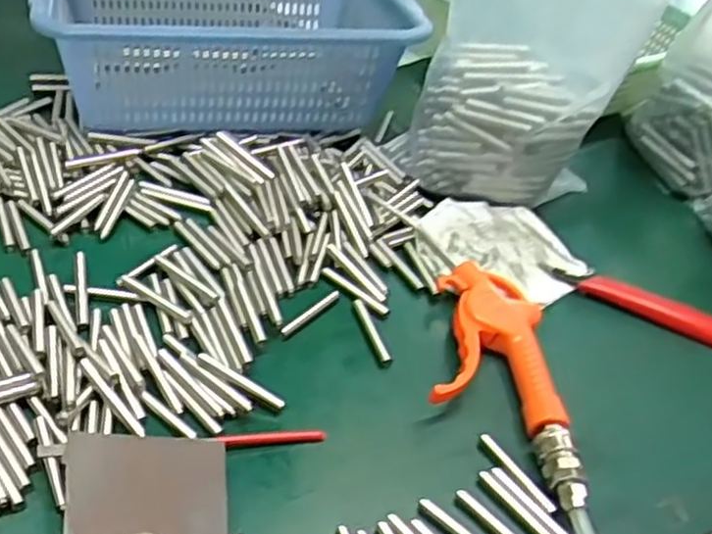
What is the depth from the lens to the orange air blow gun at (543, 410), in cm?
47.3
